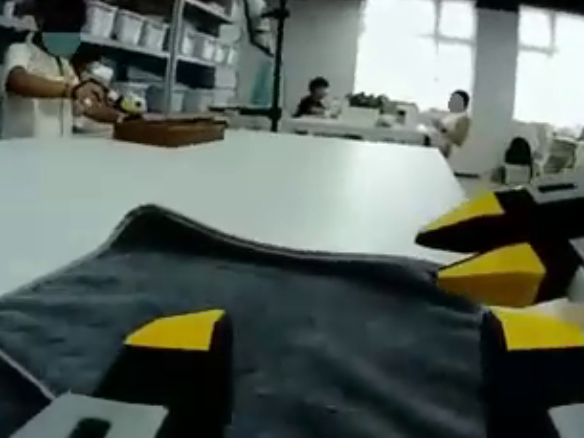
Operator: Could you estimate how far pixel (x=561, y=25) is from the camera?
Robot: 406.1 cm.
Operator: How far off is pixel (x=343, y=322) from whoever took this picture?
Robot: Depth: 28.2 cm.
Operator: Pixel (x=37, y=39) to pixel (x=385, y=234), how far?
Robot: My estimate is 161.6 cm.
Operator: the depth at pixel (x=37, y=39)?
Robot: Roughly 131.9 cm.
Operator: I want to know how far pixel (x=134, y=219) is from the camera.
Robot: Maybe 37.8 cm.
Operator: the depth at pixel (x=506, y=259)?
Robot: It's about 15.8 cm away.
